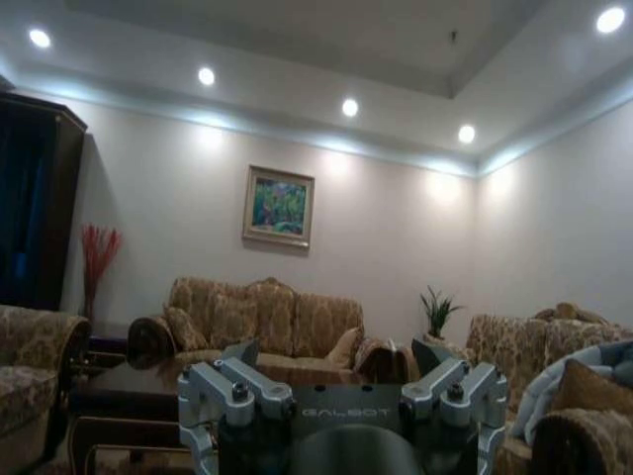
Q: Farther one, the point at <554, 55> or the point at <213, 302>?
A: the point at <213, 302>
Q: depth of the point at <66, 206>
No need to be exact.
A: 3.2 meters
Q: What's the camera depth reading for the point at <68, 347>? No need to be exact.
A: 2.0 meters
